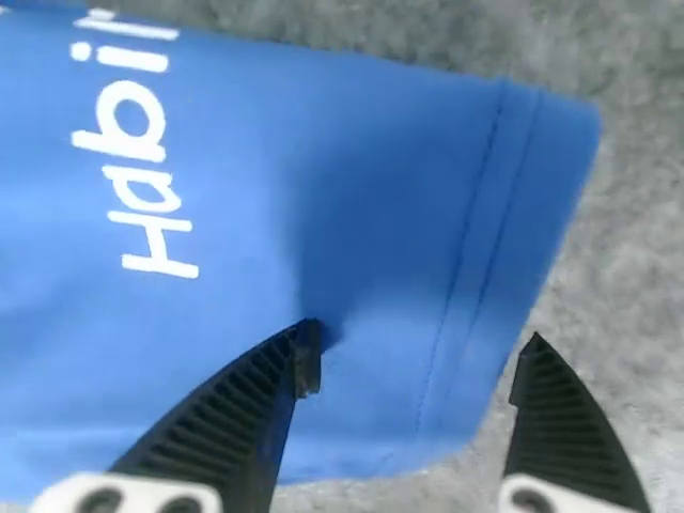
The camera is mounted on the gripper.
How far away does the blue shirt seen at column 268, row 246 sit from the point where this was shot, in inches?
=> 5.1 inches from the camera.
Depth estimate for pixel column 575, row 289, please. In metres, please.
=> It's about 0.146 metres away.
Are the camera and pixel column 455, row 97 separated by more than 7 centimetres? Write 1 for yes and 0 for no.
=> 1
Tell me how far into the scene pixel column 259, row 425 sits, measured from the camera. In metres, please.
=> The camera is 0.095 metres from pixel column 259, row 425.
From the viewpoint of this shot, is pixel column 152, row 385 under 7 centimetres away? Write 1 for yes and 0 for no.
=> 0
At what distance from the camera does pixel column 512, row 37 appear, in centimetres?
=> Approximately 11.0 centimetres.
